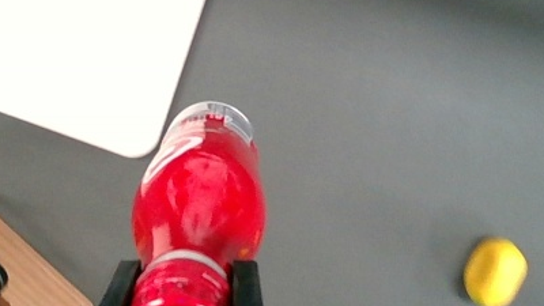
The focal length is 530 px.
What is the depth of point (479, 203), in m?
0.62
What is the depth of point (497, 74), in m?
0.61
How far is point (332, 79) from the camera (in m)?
0.62
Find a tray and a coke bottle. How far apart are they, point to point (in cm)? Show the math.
Tray: pixel (30, 3), depth ≈ 62.4 cm
Coke bottle: pixel (195, 199), depth ≈ 16.9 cm
Offset in the image plane ≈ 26.3 cm
Depth offset = 62.4 − 16.9 = 45.5 cm
Total distance = √(offset in the image plane² + depth offset²) = √(26.3² + 45.5²) = 52.6 cm
